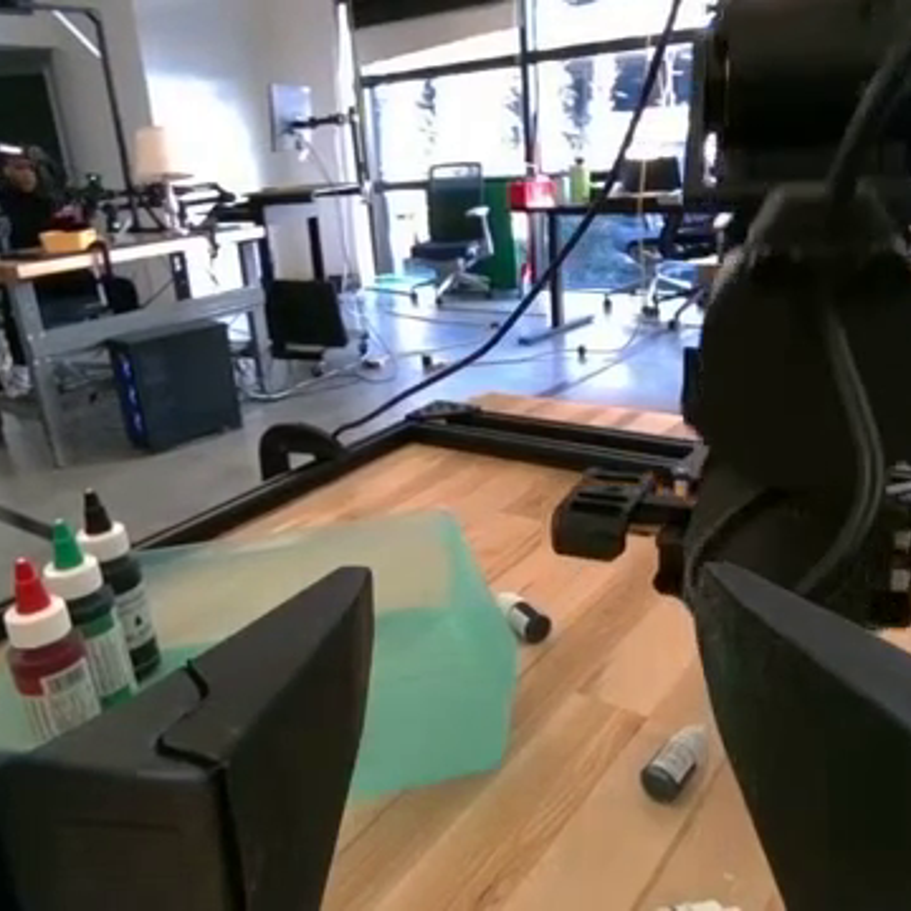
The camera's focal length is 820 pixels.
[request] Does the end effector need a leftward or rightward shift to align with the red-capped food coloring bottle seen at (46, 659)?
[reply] Left
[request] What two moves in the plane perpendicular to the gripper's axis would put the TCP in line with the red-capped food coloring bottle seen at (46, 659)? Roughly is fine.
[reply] Left 8 inches, then down 6 inches
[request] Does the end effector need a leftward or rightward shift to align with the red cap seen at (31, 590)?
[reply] Left
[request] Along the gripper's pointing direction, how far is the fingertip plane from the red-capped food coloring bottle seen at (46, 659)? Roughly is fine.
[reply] 9 inches
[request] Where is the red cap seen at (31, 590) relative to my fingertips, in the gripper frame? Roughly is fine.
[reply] Left 9 inches, then down 5 inches, then forward 10 inches
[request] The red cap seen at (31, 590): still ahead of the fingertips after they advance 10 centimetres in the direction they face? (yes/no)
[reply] Yes
